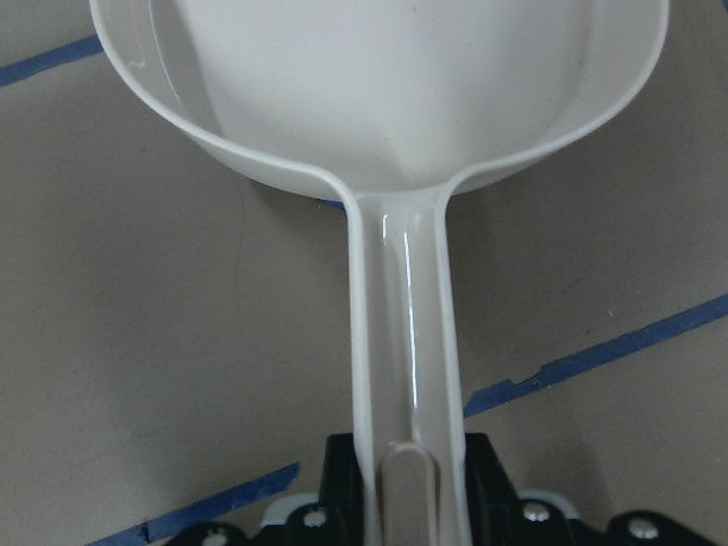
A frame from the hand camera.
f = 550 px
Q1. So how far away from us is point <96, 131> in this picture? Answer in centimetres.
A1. 27.9 cm

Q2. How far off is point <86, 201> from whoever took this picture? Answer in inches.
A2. 10.8 in

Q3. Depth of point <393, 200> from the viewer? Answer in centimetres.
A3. 16.9 cm

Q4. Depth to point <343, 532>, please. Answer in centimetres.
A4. 10.9 cm

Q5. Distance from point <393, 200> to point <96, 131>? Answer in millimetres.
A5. 187 mm

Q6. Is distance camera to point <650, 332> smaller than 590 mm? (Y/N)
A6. Y

